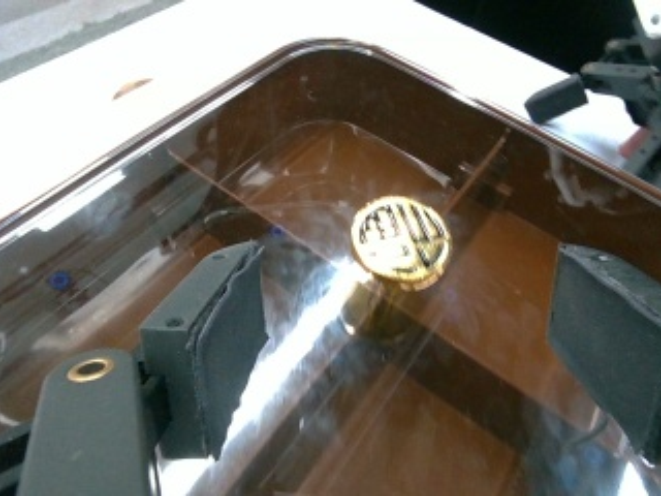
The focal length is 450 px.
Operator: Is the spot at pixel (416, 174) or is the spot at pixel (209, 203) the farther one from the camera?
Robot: The spot at pixel (416, 174).
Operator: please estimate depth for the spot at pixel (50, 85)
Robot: 32.5 centimetres.
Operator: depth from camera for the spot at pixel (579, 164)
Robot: 21.6 centimetres.
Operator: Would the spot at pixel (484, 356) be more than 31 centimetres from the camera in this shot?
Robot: No.
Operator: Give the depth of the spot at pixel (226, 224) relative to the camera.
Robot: 23.2 centimetres.
